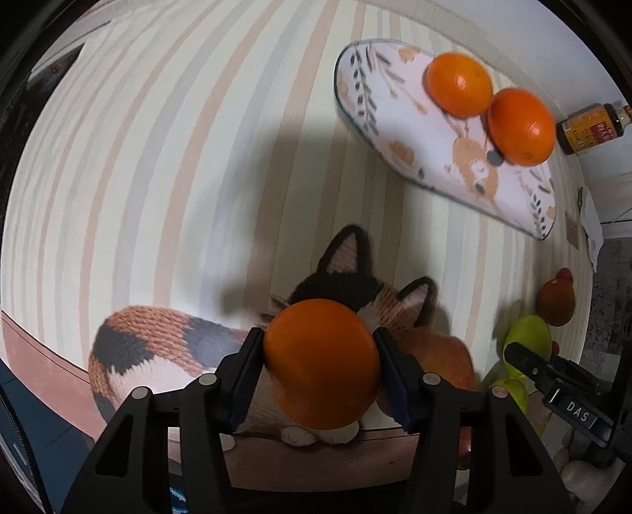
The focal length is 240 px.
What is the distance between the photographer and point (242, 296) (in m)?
0.145

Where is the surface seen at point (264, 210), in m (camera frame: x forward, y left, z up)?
(0.147, 0.033, 0.037)

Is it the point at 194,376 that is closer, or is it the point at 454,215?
the point at 194,376

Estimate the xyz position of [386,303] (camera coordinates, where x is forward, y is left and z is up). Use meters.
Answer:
(0.161, -0.047, -0.024)

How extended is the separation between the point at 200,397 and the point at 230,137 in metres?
0.157

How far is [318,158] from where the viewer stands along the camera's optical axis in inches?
6.04

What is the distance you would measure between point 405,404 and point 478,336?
156mm

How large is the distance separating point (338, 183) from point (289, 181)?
0.033 m

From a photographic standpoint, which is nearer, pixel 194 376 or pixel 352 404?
pixel 352 404

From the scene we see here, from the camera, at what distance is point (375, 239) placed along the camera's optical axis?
0.523ft

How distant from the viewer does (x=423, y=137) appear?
0.160m

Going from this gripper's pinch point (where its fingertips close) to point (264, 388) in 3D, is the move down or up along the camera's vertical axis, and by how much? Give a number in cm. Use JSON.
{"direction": "down", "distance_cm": 4.6}

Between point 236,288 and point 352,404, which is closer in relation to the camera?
point 352,404

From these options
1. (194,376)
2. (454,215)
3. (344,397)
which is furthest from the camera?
(454,215)

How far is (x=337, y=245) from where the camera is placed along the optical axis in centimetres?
15.5

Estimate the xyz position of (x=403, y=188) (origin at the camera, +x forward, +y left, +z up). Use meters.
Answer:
(0.164, -0.063, 0.059)

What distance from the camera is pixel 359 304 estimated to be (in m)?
0.157

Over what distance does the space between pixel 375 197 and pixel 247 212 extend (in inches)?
3.41

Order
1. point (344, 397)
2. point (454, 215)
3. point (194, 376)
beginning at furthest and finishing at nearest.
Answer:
1. point (454, 215)
2. point (194, 376)
3. point (344, 397)

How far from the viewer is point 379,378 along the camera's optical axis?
0.098 metres

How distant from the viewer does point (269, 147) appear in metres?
0.148

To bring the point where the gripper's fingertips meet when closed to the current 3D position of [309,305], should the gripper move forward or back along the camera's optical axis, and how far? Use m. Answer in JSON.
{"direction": "back", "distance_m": 0.023}

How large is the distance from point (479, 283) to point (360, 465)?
191 mm

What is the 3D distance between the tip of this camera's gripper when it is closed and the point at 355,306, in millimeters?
38

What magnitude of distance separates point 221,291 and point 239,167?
0.081 meters

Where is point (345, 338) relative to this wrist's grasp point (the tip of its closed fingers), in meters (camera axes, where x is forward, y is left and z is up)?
(-0.034, -0.012, 0.006)

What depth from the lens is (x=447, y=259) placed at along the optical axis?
0.557 ft
